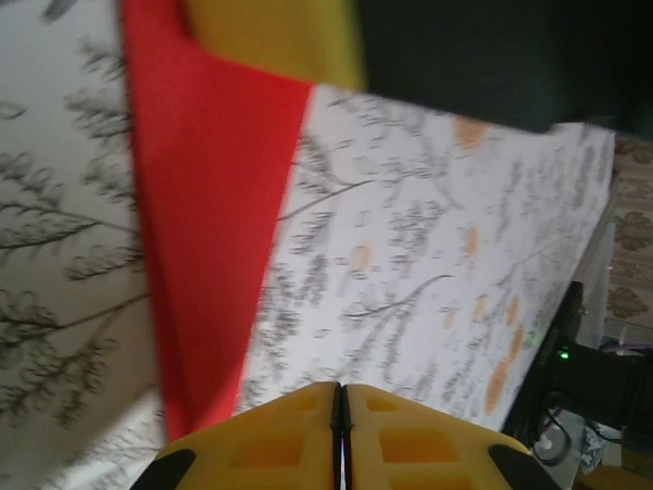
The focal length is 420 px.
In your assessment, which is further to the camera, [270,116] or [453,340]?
[453,340]

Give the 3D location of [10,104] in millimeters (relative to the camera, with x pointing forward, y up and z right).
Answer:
(67, 22, -50)

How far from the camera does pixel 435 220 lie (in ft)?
0.595

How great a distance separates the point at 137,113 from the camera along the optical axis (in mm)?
81

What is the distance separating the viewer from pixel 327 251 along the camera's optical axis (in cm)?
13.2

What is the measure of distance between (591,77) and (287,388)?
10.9 cm

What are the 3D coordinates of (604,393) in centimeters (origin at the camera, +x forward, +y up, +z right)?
(34.4, -12.4, 23.2)

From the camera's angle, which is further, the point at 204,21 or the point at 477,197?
the point at 477,197

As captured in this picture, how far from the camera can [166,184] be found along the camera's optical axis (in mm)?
88

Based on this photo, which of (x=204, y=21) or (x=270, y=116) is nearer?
(x=204, y=21)

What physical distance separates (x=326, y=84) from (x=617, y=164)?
2.009 ft

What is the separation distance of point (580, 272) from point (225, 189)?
0.471 meters

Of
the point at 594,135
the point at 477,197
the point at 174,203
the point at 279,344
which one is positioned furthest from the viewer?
the point at 594,135

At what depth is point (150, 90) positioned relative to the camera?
82 mm

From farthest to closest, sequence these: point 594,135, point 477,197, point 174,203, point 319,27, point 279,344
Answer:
1. point 594,135
2. point 477,197
3. point 279,344
4. point 174,203
5. point 319,27

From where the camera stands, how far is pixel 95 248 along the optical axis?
0.081 meters

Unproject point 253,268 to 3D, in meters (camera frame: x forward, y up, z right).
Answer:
(0.109, -0.006, -0.019)

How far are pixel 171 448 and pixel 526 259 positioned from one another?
28.4 cm

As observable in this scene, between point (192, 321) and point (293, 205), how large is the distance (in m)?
0.041

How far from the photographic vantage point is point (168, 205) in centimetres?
8.9

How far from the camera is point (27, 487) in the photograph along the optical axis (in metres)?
0.079

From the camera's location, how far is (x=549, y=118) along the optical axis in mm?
67

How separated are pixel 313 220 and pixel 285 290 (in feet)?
0.072
